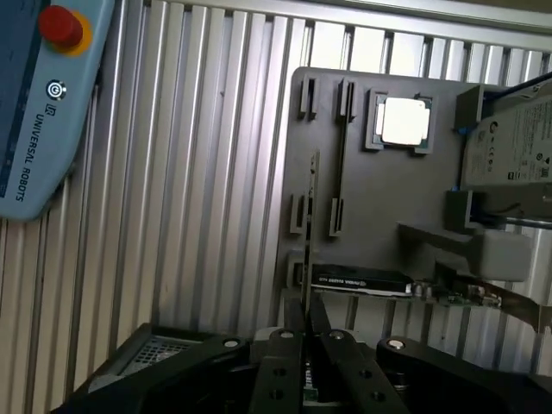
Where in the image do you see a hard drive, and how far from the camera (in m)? 517,139, 0.26 meters
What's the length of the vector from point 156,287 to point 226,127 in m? 0.17
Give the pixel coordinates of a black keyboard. no black keyboard in view
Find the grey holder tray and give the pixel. 388,198
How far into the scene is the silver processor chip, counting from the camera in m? 0.32
